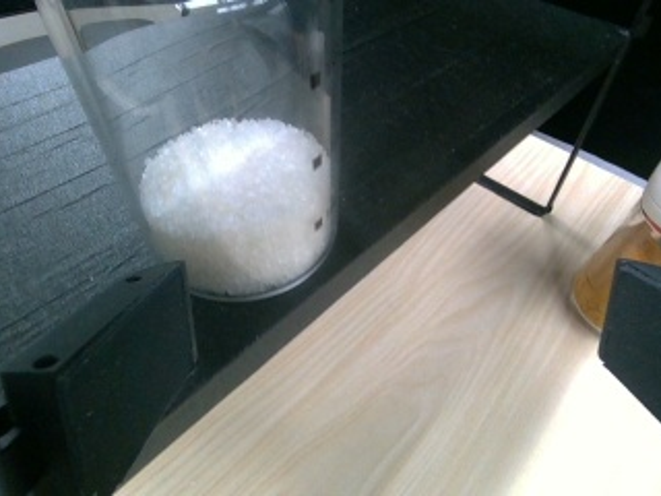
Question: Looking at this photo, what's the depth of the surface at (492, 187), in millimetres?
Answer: ~359 mm

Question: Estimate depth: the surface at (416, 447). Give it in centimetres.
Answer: ~22.8 cm

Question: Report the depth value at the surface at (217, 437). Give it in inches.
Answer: ~9.2 in

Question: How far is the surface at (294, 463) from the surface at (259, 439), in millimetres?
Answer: ~22 mm

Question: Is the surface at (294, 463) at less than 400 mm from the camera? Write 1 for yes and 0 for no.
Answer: 1

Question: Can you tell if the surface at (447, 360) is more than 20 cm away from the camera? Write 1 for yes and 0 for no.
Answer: 1

